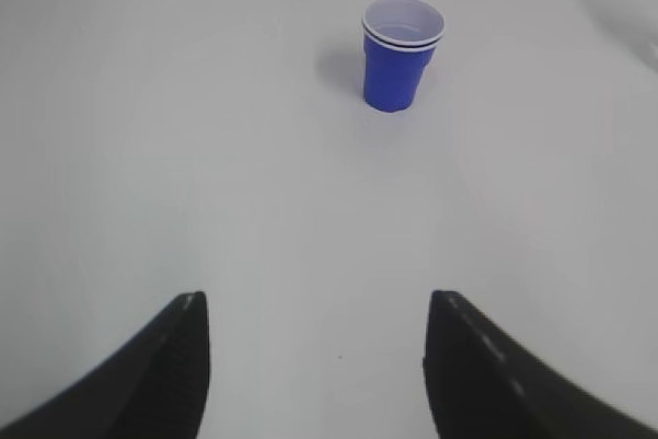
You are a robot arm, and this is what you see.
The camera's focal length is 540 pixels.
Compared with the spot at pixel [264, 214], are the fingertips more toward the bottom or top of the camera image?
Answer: The fingertips are closer to the bottom edge than the spot at pixel [264, 214].
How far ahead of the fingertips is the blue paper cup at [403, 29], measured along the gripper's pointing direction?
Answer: About 0.434 m.
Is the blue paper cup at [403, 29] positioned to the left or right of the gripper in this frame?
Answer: Right, I think.
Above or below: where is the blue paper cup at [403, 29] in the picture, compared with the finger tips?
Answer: In the picture, the blue paper cup at [403, 29] is above the finger tips.
